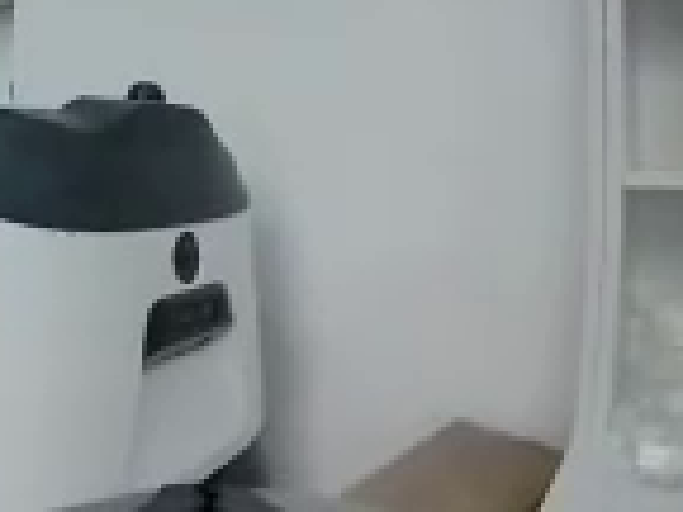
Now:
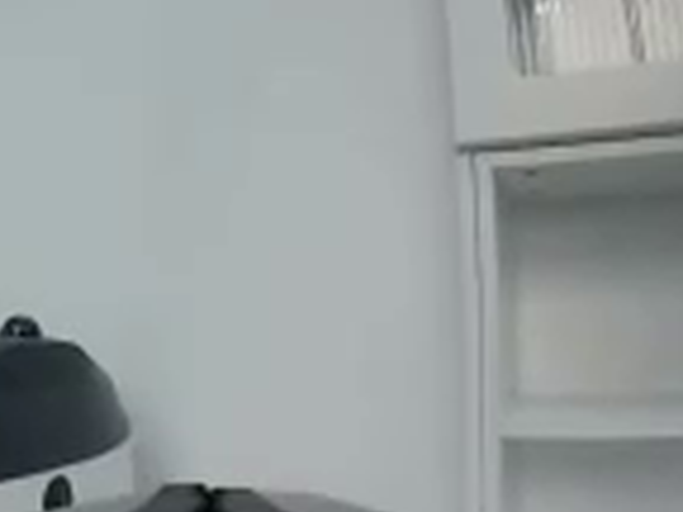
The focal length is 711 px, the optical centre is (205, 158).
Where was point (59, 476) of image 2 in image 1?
[187, 233]
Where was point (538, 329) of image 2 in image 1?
[657, 102]
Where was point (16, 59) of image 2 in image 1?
out of view
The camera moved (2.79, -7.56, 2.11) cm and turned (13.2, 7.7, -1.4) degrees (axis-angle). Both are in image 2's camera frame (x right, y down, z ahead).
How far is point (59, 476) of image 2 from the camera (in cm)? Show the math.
Match in image 1: (187, 233)
Lens distortion: too large to triangulate
Estimated depth ≈ 65.9 cm
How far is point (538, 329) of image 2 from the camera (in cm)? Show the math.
Match in image 1: (657, 102)
Lens distortion: too large to triangulate
Estimated depth ≈ 78.8 cm
